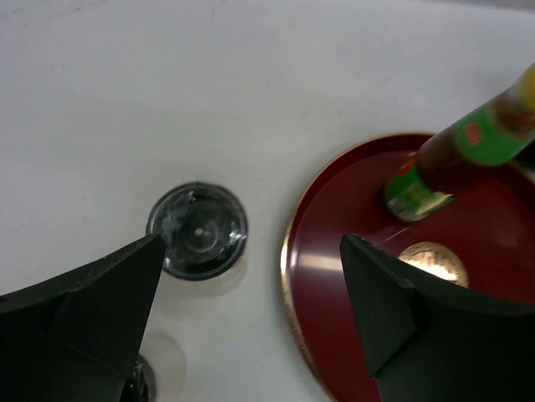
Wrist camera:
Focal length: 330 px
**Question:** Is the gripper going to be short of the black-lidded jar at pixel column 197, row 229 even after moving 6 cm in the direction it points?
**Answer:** Nope.

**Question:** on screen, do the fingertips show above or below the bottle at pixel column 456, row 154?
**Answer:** Below.

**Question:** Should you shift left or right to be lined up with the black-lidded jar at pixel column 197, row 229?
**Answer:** Left.

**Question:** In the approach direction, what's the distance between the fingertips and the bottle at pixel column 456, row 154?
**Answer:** 8.6 cm.

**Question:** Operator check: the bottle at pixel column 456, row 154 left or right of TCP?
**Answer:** Right.

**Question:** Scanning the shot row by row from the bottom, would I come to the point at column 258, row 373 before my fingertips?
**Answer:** Yep.

